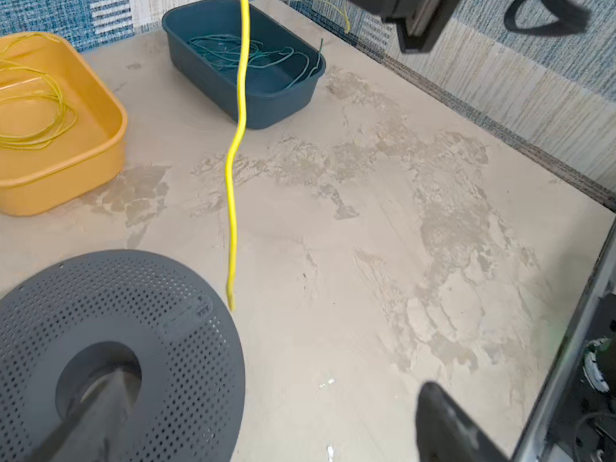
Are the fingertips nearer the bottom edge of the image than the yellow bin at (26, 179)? Yes.
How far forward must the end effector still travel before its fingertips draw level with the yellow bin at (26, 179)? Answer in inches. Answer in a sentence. The forward offset of the yellow bin at (26, 179) from the gripper's fingertips along the tool axis is 11 inches.
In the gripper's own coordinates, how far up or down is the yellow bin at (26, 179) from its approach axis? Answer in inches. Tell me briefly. Move the gripper 3 inches down.
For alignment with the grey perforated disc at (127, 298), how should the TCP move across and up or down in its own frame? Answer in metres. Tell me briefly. It's 0.11 metres to the left and 0.13 metres down.
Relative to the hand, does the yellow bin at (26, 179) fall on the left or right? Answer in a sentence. To grasp the yellow bin at (26, 179), the jaws have to slide left.
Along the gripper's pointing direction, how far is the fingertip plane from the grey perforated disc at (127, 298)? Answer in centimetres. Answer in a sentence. The approach depth from the fingertips to the grey perforated disc at (127, 298) is about 18 centimetres.
